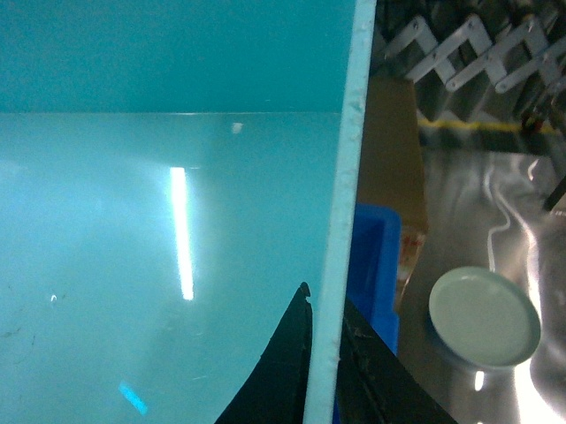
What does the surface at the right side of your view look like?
Shiny, grey and metallic

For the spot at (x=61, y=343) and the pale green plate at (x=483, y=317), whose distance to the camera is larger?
pale green plate at (x=483, y=317)

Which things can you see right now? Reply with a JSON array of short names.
["large light blue panel", "pale green round dish", "blue plastic bin", "brown cardboard box", "black gripper part"]

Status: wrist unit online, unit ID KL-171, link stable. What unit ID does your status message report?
The status message reports unit ID KL-171.

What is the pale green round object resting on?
A shiny metallic surface

